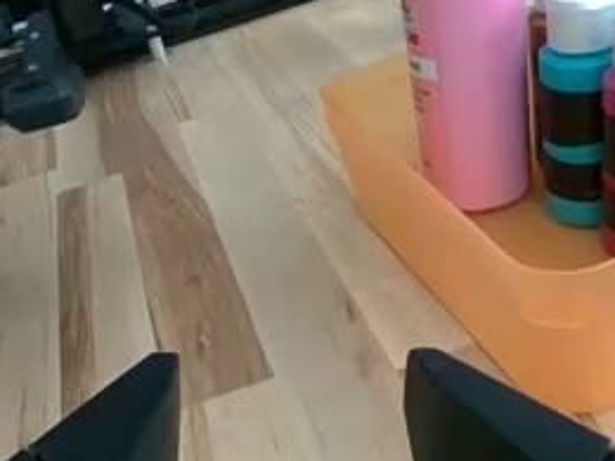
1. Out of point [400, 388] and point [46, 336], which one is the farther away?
Point [46, 336]
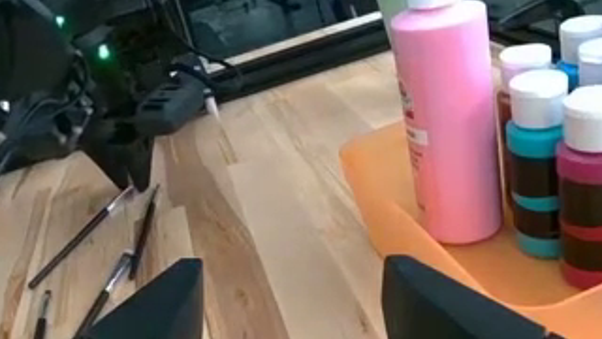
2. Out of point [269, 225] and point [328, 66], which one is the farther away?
Point [328, 66]
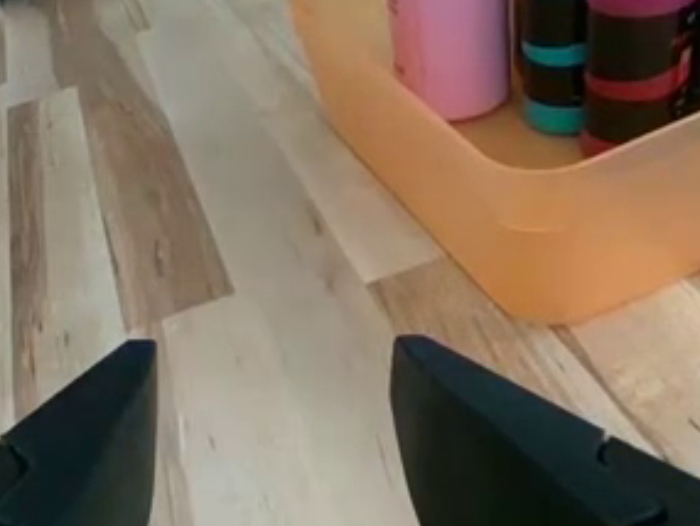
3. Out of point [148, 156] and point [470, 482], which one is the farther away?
Point [148, 156]
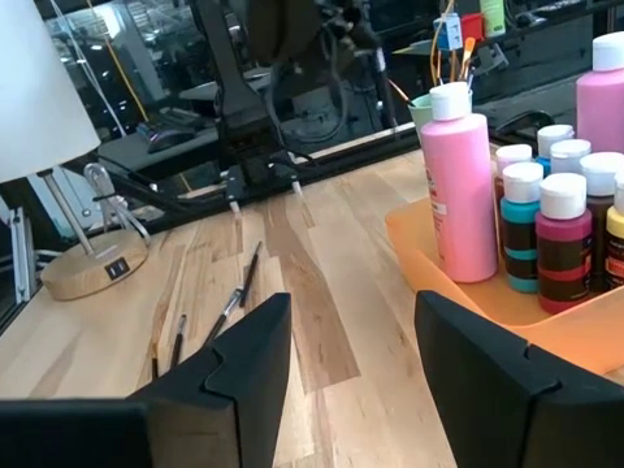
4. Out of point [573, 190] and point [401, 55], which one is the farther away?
Point [401, 55]
